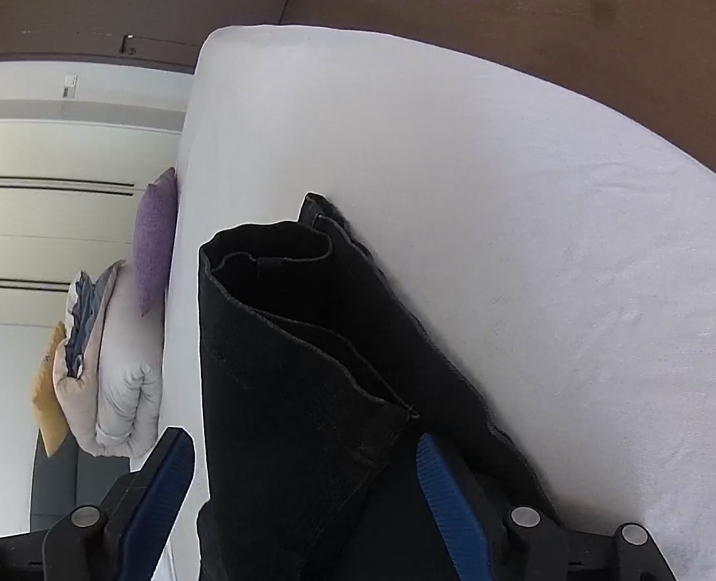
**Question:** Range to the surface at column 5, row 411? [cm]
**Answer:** 171.9 centimeters

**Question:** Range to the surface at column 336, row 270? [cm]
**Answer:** 17.2 centimeters

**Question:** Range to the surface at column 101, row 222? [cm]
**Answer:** 223.8 centimeters

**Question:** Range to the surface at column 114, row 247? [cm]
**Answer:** 236.7 centimeters

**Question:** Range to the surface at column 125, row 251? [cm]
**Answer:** 242.2 centimeters

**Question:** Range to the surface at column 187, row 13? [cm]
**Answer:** 221.6 centimeters

